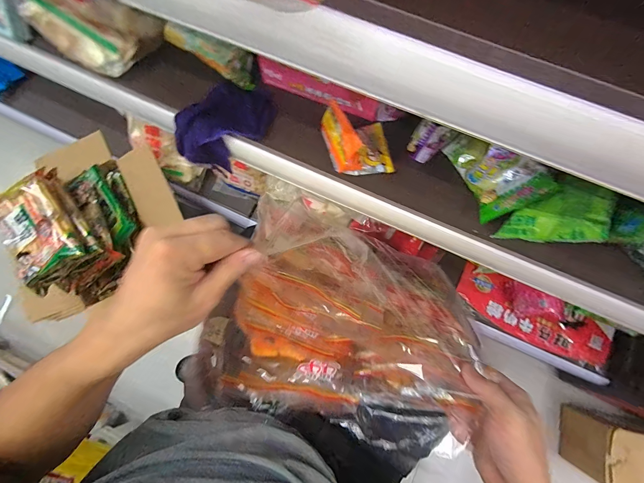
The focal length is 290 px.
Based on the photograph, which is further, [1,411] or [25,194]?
[25,194]

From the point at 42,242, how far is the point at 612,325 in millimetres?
1146

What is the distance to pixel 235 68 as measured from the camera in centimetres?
45.0

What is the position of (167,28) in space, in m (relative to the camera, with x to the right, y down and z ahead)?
(-0.229, -0.317, 0.438)

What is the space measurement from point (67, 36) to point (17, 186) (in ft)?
0.897

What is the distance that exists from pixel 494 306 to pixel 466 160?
0.433 m

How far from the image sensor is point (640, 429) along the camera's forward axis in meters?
0.636

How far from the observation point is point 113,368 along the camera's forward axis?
0.733 ft

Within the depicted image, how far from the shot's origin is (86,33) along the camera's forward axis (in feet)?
1.422

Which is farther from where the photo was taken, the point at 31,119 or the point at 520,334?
the point at 31,119

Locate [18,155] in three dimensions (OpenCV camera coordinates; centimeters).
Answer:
(-101.7, -28.8, 98.6)

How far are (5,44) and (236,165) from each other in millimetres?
651

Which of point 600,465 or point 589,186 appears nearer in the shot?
point 589,186

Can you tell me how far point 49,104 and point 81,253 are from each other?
772 millimetres

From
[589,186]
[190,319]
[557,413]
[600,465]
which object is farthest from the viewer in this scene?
[557,413]

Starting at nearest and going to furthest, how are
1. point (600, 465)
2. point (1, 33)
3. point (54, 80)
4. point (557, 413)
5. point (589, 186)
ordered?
point (589, 186), point (1, 33), point (600, 465), point (557, 413), point (54, 80)

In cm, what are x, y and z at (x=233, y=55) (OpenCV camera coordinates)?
(-13.2, -27.6, 43.6)

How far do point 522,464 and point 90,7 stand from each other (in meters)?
0.755

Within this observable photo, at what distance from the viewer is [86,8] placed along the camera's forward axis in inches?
16.45

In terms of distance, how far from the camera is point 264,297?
1.187ft

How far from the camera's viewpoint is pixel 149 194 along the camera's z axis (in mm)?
681

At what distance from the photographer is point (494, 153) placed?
15.73 inches

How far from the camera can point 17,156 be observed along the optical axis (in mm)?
986
